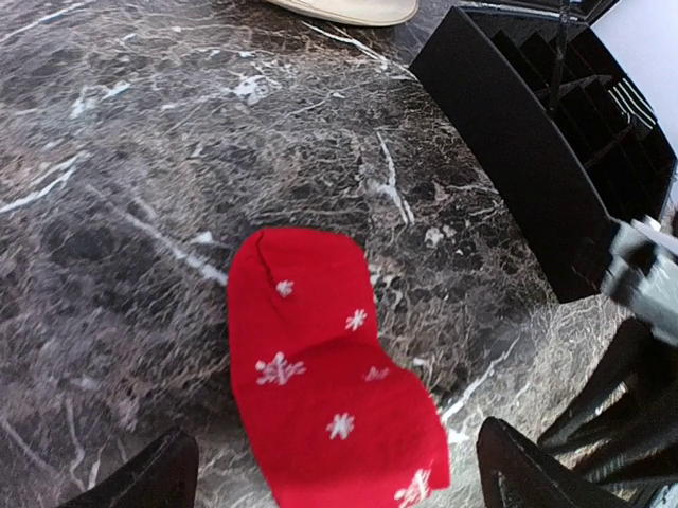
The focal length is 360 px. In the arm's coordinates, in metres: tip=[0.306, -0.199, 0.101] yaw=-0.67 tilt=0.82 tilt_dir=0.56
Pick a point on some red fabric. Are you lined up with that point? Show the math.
Red fabric: pixel (311, 367)
Where the gripper would land if it went straight down: (289, 422)
Offset right in the image ≈ 0.013 m
Offset up in the image ≈ 0.024 m
Image right, in the arm's axes = (cos(yaw), sin(yaw)) = (cos(-0.67), sin(-0.67)) = (0.784, -0.621)
Image up, in the arm's axes = (-sin(yaw), cos(yaw)) = (0.621, 0.784)
Move = offset right × image right + offset up × image up = 0.013 × (0.784, -0.621) + 0.024 × (0.621, 0.784) = (0.025, 0.011) m
Goal = tip + move = (0.306, -0.199) + (0.025, 0.011) = (0.331, -0.188) m
Distance to move = √(0.025² + 0.011²) = 0.027 m
Lined up (within 0.02 m)? 0.027 ≥ 0.02, so no
